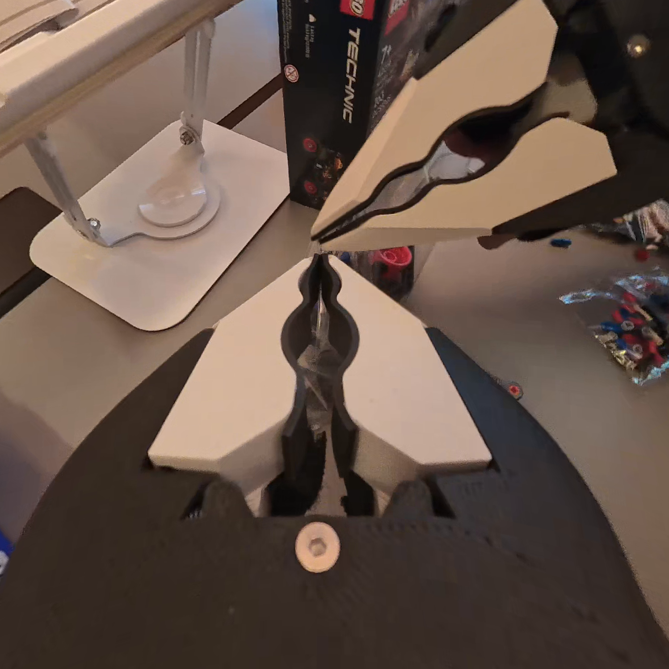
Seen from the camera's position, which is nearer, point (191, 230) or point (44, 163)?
point (44, 163)

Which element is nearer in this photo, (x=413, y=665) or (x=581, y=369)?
(x=413, y=665)

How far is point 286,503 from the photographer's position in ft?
0.795

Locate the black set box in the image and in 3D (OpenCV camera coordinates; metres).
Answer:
(328, 63), at (-0.004, -0.173, 0.210)

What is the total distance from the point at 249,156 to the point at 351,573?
385mm

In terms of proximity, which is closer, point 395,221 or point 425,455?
point 425,455

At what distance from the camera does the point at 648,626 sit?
0.168ft

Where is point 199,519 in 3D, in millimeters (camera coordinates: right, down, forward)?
(-20, 26, 55)

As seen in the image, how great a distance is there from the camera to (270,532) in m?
0.054

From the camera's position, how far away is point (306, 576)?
5.0cm

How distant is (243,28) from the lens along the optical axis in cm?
45.5

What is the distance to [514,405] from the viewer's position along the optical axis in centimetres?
7.8

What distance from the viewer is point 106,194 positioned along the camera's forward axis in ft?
1.064

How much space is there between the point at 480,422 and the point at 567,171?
0.311 feet

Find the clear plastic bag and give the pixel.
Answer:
[316, 370]

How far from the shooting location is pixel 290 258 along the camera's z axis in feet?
1.028

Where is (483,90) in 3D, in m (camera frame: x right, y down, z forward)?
(0.049, -0.080, 0.111)

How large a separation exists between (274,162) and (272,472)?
13.78 inches

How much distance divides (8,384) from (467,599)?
1.089 ft
